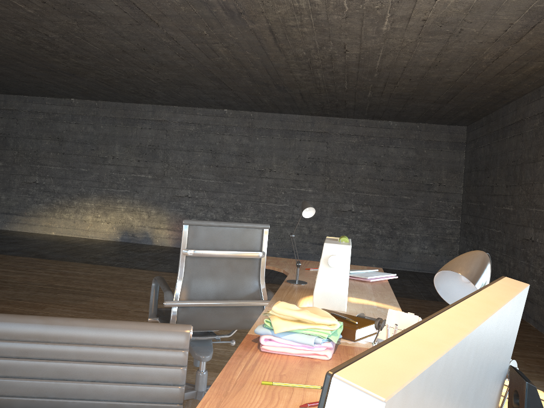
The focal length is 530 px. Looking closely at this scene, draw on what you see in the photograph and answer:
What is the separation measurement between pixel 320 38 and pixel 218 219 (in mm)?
5728

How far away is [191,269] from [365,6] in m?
2.23

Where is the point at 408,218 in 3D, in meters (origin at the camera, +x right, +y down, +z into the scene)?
(2.40, 0.25, 9.33)

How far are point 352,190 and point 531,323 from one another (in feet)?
14.2

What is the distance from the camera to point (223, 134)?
9.74 metres

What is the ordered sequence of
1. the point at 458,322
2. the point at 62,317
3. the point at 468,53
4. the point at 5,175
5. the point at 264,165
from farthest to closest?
the point at 5,175, the point at 264,165, the point at 468,53, the point at 62,317, the point at 458,322

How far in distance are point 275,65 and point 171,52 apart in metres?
1.12

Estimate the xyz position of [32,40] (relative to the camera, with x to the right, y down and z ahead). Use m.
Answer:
(-2.52, -1.73, 5.54)

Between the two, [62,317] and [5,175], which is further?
[5,175]

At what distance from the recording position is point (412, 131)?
9.27m

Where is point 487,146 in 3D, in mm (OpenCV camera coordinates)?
(3162, -839, 7692)

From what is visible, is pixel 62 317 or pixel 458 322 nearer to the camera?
pixel 458 322

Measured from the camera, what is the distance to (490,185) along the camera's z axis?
24.2 ft

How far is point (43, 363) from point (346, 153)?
847 centimetres

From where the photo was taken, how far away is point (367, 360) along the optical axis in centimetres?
29

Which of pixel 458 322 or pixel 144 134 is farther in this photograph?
pixel 144 134

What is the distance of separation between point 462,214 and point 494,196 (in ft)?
6.36

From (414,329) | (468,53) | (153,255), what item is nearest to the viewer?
(414,329)

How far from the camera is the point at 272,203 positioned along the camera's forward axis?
380 inches

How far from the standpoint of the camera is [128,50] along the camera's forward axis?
18.5ft

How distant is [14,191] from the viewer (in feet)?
33.9

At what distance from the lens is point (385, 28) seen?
13.3ft

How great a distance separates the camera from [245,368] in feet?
4.64
